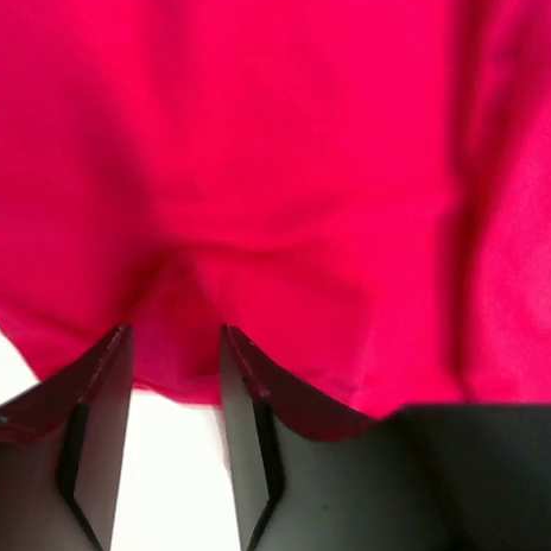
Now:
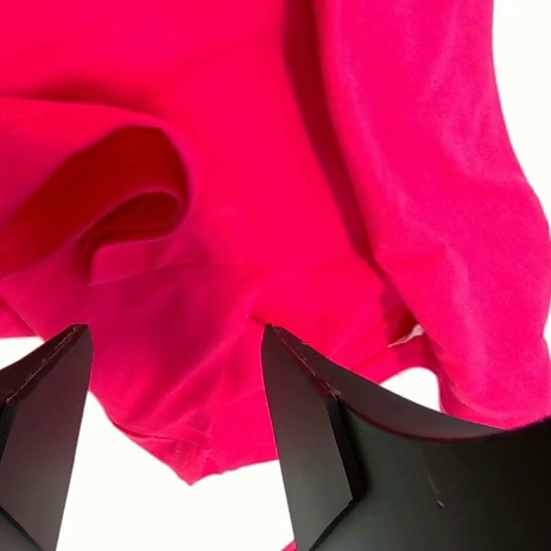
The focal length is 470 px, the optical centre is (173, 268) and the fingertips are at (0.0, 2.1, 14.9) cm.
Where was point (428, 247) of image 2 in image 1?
[506, 379]
